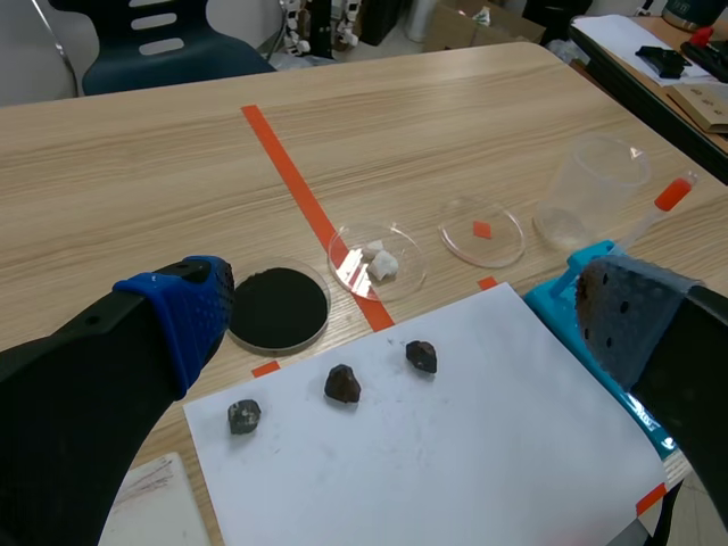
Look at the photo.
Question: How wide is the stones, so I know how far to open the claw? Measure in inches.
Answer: 0.9in

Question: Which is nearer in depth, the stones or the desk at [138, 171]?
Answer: the stones

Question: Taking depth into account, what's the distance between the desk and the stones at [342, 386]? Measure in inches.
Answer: 11.8in

